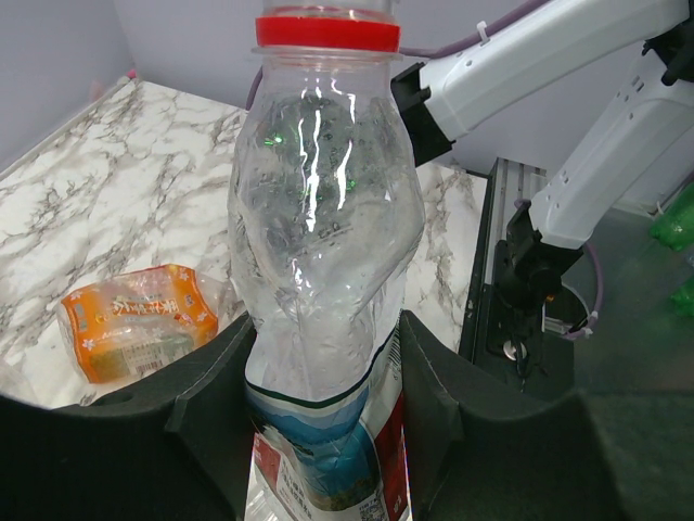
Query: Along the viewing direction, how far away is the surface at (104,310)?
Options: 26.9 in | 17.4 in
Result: 17.4 in
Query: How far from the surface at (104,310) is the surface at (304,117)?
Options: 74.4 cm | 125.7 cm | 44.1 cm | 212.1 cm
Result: 44.1 cm
